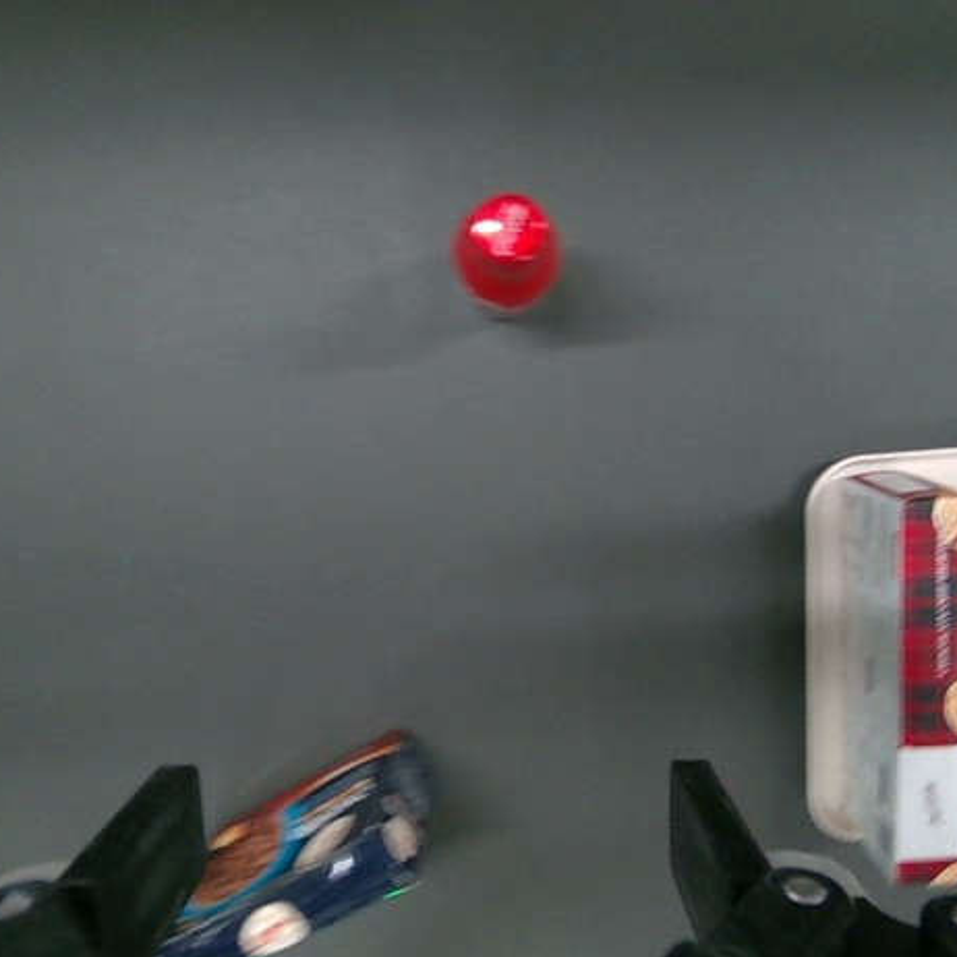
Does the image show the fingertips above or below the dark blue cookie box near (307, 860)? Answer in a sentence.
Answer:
In the image, the fingertips are above the dark blue cookie box near (307, 860).
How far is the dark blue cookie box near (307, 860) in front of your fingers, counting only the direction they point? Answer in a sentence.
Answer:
The along-axis distance from the fingertips to the dark blue cookie box near (307, 860) works out to 280 mm.
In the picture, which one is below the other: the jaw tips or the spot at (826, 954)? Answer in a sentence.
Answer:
In the picture, the spot at (826, 954) is below the jaw tips.
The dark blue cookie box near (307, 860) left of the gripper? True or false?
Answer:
True
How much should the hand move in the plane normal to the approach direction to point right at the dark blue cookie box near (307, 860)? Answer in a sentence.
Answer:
To line the gripper up with the dark blue cookie box near (307, 860) in its own frame, it should move 93 mm to the left and 205 mm down.
